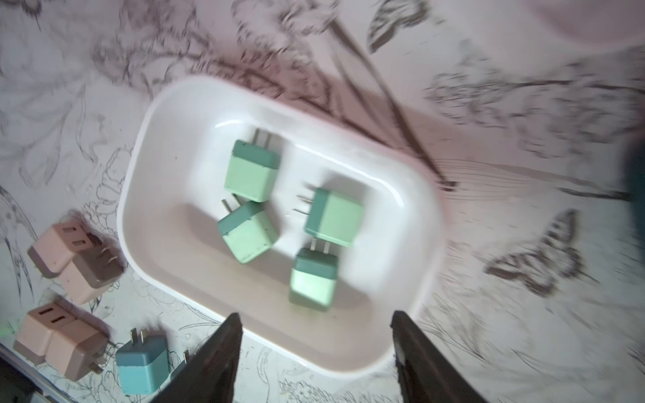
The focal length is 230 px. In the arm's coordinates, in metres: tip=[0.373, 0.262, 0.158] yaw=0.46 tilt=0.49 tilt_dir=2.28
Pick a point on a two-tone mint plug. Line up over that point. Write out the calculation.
Two-tone mint plug: pixel (252, 174)
Spot straight below the gripper: (335, 257)
Error right in the image ≈ -0.078 m
Error up in the image ≈ 0.072 m
Image right, in the arm's axes = (cos(yaw), sin(yaw)) = (cos(0.46), sin(0.46)) = (0.896, 0.444)
Image up, in the arm's axes = (-sin(yaw), cos(yaw)) = (-0.444, 0.896)
Move = error right · image right + error up · image up = -0.078 · (0.896, 0.444) + 0.072 · (-0.444, 0.896) = (-0.102, 0.030) m
New position = tip + move = (0.373, 0.262) + (-0.102, 0.030) = (0.271, 0.292) m
Length of the move = √((-0.102)² + 0.030²) = 0.106 m
Lined up already (within 0.02 m)? 0.106 ≥ 0.02, so no
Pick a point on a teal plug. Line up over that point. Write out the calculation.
Teal plug: pixel (142, 358)
Spot straight below the gripper: (335, 257)
Error right in the image ≈ -0.201 m
Error up in the image ≈ -0.106 m
Image right, in the arm's axes = (cos(yaw), sin(yaw)) = (cos(0.46), sin(0.46)) = (0.896, 0.444)
Image up, in the arm's axes = (-sin(yaw), cos(yaw)) = (-0.444, 0.896)
Move = error right · image right + error up · image up = -0.201 · (0.896, 0.444) + (-0.106) · (-0.444, 0.896) = (-0.133, -0.184) m
New position = tip + move = (0.373, 0.262) + (-0.133, -0.184) = (0.240, 0.078) m
Length of the move = √((-0.133)² + (-0.184)²) = 0.227 m
Lined up already (within 0.02 m)? 0.227 ≥ 0.02, so no
